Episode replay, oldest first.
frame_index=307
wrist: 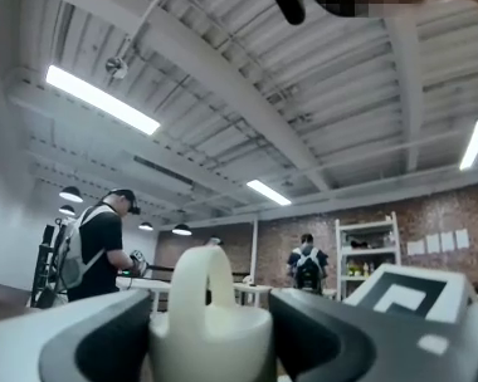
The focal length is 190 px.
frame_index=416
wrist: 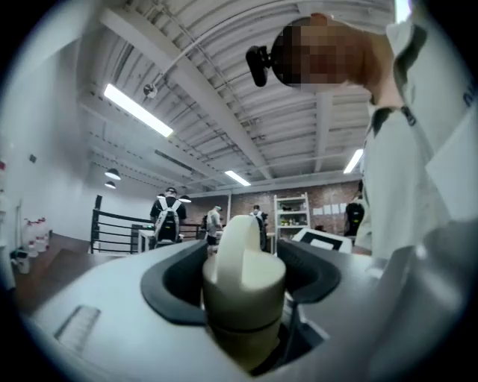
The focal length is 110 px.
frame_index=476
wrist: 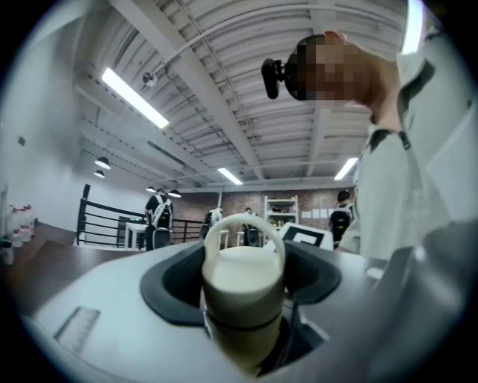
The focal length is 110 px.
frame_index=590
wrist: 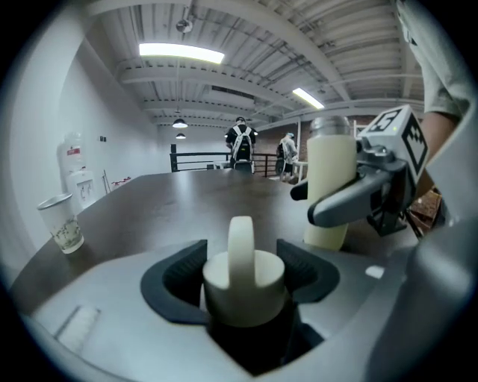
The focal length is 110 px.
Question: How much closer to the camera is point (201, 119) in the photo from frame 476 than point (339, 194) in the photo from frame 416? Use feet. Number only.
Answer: 3.4

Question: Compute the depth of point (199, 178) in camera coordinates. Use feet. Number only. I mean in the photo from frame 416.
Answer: 13.9

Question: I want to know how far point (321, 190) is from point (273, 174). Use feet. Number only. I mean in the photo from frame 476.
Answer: 5.8

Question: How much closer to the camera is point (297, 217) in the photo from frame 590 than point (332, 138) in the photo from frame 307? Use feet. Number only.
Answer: 7.9

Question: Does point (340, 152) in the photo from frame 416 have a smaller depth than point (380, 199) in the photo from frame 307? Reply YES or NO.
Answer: YES

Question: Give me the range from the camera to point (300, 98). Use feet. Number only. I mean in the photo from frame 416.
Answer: 4.4

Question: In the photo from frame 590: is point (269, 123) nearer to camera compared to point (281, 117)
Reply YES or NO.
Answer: NO

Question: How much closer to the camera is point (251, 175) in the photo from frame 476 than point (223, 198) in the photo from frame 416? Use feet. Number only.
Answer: 2.2

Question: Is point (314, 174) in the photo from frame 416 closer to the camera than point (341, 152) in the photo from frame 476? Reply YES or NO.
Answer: NO

